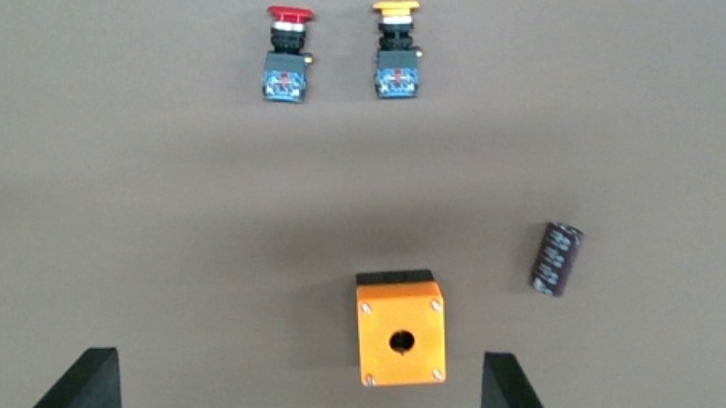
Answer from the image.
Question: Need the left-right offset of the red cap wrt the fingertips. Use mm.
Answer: left 37 mm

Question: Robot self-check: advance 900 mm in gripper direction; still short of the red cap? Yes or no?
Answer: no

